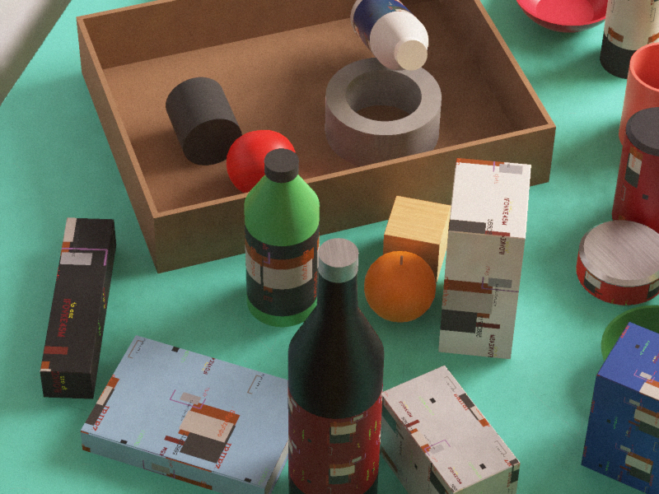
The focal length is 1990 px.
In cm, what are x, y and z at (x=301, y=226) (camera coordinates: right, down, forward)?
(-2.4, -1.8, 174.8)

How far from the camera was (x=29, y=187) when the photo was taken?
1958 millimetres

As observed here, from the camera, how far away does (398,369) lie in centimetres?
180.4

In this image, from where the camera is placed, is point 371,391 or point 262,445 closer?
point 371,391

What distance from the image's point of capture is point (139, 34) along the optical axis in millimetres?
2058

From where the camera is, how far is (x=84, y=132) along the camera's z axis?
2013 millimetres

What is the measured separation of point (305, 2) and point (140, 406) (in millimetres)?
556

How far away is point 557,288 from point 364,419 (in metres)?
0.36

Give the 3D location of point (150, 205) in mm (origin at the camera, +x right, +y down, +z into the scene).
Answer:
(-165, -38, 1838)

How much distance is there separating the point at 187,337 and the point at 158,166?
0.22 metres

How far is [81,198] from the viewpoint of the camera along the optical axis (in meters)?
1.95

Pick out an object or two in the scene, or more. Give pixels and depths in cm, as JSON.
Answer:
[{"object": "book", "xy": [192, 419], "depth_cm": 172.7}]

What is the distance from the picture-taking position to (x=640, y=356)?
1.66 metres

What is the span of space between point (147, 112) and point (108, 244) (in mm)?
222

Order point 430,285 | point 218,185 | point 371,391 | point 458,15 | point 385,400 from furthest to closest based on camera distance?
point 458,15 > point 218,185 > point 430,285 > point 385,400 > point 371,391

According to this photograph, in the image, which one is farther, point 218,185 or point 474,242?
point 218,185

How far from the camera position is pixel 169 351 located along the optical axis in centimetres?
178.0

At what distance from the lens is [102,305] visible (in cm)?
181.6
